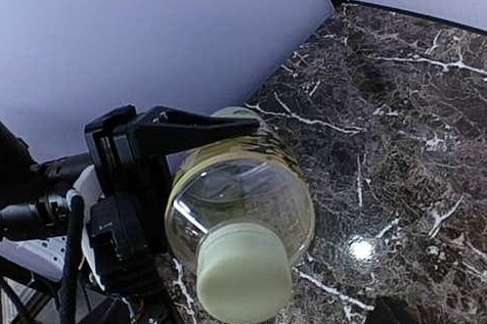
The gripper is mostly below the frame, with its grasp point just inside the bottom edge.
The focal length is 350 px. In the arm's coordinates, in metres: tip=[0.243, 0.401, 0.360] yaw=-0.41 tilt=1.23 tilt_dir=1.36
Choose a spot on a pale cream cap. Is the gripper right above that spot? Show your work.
Pale cream cap: at (244, 270)
Spot straight below the gripper: (262, 323)
Gap right in the picture: about 0.002 m
Gap up in the picture: about 0.014 m
Picture right, in the arm's axes = (cos(yaw), sin(yaw)) = (cos(-0.41), sin(-0.41)) = (0.917, -0.399)
Picture up, in the arm's axes = (-sin(yaw), cos(yaw)) = (0.399, 0.917)
Move = gap right * picture right + gap up * picture up = 0.002 * (0.917, -0.399) + 0.014 * (0.399, 0.917) = (0.007, 0.012) m
Goal = tip + move = (0.243, 0.401) + (0.007, 0.012) = (0.250, 0.413) m
Distance to move = sqrt(0.007^2 + 0.012^2) = 0.014 m
Lined up (within 0.02 m)? 0.014 < 0.02, so yes
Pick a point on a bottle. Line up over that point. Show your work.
Bottle: at (249, 190)
Spot straight below the gripper: (262, 323)
Gap right in the picture: about -0.008 m
Gap up in the picture: about 0.056 m
Picture right, in the arm's axes = (cos(yaw), sin(yaw)) = (cos(-0.41), sin(-0.41)) = (0.917, -0.399)
Picture up, in the arm's axes = (-sin(yaw), cos(yaw)) = (0.399, 0.917)
Move = gap right * picture right + gap up * picture up = -0.008 * (0.917, -0.399) + 0.056 * (0.399, 0.917) = (0.015, 0.055) m
Goal = tip + move = (0.243, 0.401) + (0.015, 0.055) = (0.258, 0.456) m
Distance to move = sqrt(0.015^2 + 0.055^2) = 0.057 m
Lined up before moving (within 0.02 m)? 0.057 >= 0.02, so no
